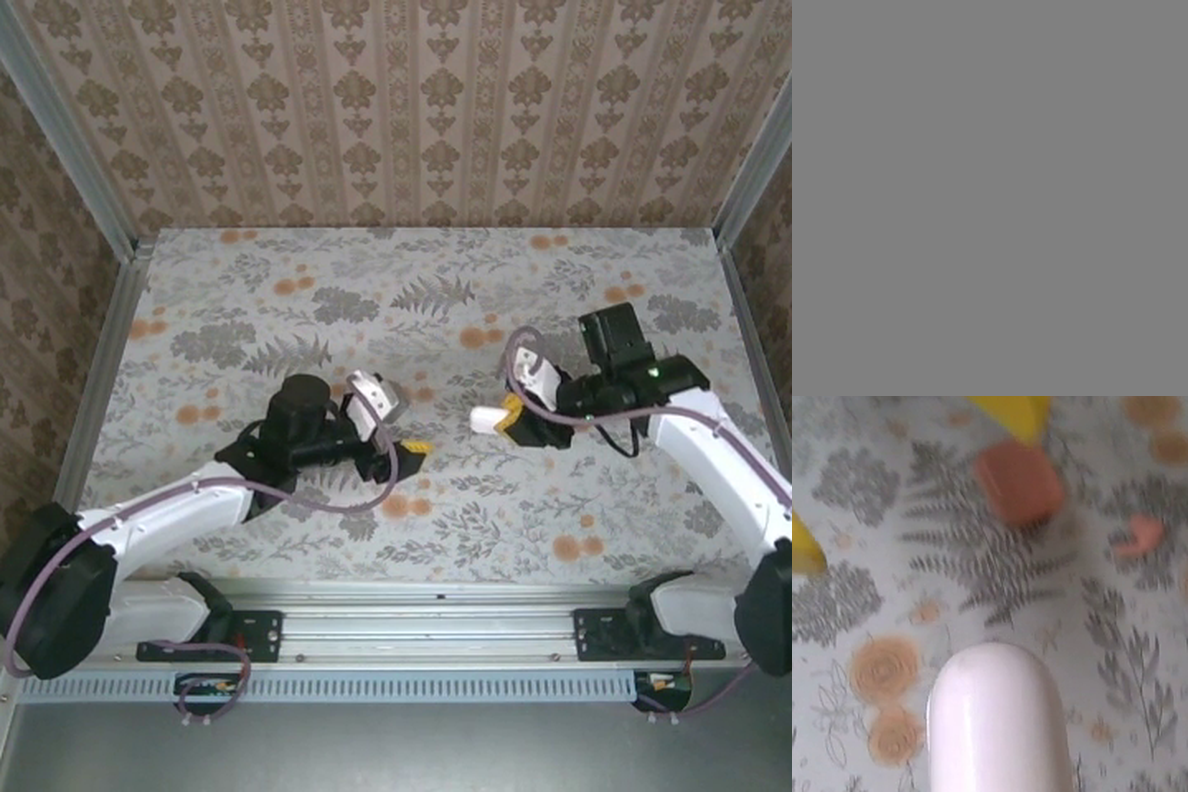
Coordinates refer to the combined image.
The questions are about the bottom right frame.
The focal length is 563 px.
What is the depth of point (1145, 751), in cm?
28.1
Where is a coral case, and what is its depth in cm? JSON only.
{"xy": [1016, 482], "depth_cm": 33.6}
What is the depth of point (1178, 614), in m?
0.310
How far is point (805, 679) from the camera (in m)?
0.316
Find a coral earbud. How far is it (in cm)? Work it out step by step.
Position in the image: (1141, 535)
Endpoints: (1130, 556), (1152, 518)
Size in the image = sqrt((1152 - 1130)**2 + (556 - 518)**2) = 44 px
True size ~ 2.5 cm
Depth = focal length * true size / size in the image = 563 * 2.5 / 44 = 32.0 cm
